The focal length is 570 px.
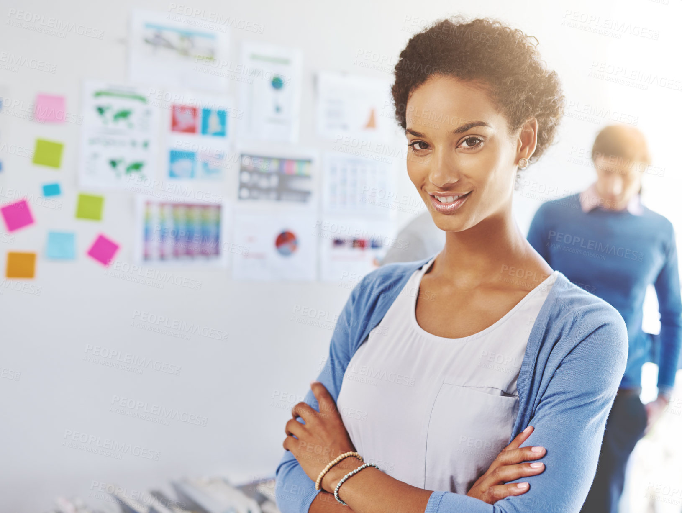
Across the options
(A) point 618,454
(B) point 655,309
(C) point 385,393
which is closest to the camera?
(C) point 385,393

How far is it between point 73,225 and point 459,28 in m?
1.54

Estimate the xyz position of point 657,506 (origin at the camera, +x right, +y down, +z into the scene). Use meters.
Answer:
(1.47, 1.16, 2.65)

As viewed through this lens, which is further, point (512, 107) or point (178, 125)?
point (178, 125)

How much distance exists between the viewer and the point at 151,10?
2.09 metres

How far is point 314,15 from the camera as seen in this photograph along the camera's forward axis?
7.73 feet

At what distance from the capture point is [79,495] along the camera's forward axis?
2041mm

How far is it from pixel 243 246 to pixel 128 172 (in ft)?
1.67

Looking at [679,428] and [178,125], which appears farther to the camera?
[679,428]

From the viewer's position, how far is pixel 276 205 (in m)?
2.34

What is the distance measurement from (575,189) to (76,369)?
235 centimetres

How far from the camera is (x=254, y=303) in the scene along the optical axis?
2.30 m

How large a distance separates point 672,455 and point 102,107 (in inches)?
112

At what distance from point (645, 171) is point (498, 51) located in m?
1.38

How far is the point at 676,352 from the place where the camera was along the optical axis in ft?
6.60

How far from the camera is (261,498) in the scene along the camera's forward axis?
7.01 feet

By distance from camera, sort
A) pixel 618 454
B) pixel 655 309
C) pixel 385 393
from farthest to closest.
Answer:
pixel 655 309, pixel 618 454, pixel 385 393

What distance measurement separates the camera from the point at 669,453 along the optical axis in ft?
8.64

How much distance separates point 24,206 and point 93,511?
1095 mm

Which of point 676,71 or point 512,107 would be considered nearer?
point 512,107

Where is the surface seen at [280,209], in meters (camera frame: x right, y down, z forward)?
(-0.25, -0.19, 2.35)

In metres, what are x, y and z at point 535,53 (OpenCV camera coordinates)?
(0.37, -0.38, 1.08)

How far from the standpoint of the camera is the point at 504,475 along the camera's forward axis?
33.2 inches
